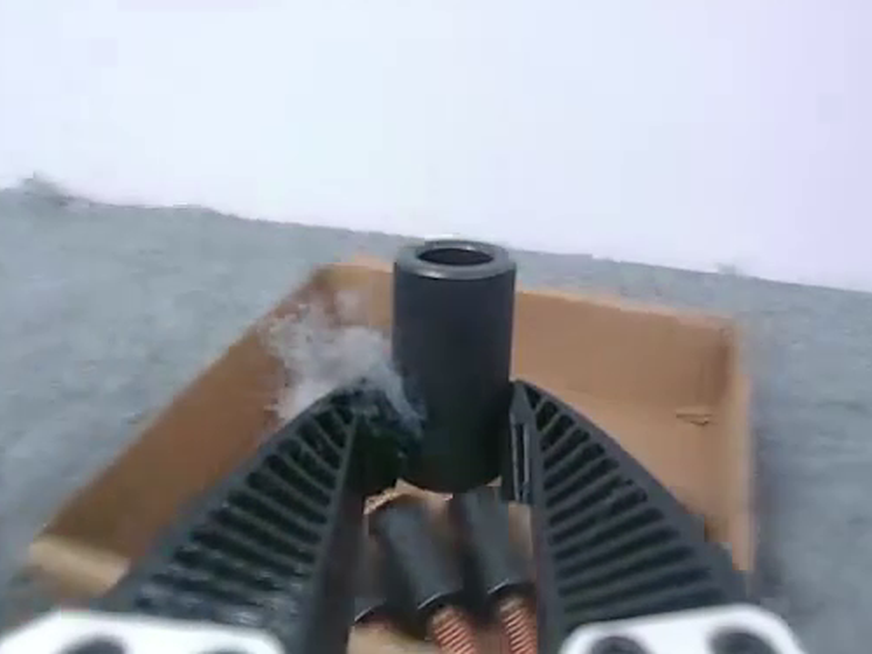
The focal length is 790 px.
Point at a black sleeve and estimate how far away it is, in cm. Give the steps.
Pixel: (455, 348)
Edges: (394, 366), (511, 366)
Apparent size = 511 − 394 = 117 px
Physical size ≈ 1.7 cm
Depth = focal length × physical size ÷ apparent size = 790 × 1.7 ÷ 117 = 11.5 cm
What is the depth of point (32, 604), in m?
0.223
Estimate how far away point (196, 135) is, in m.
0.444
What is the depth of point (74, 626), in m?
0.071
